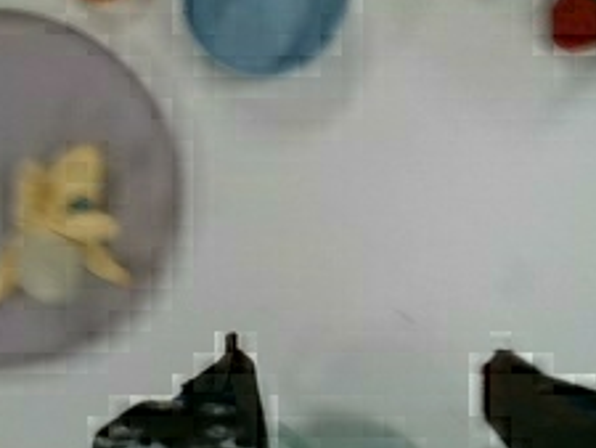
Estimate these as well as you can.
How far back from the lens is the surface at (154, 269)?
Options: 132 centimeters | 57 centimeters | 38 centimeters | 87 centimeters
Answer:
57 centimeters
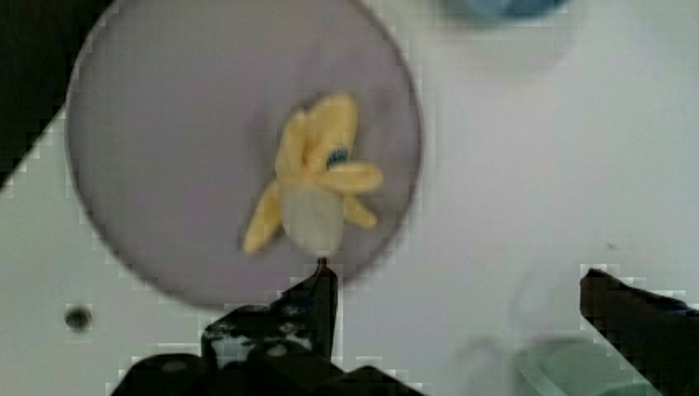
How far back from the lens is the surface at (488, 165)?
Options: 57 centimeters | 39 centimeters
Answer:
39 centimeters
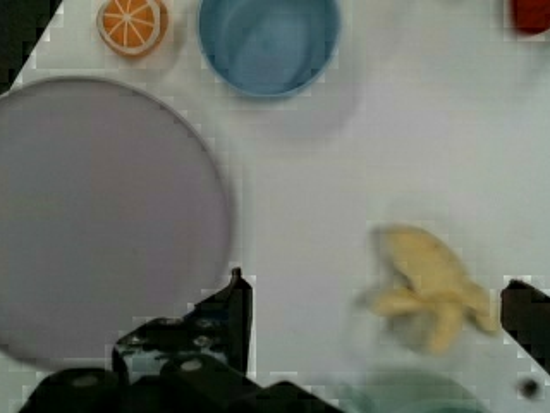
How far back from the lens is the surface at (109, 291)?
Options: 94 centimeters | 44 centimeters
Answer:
44 centimeters
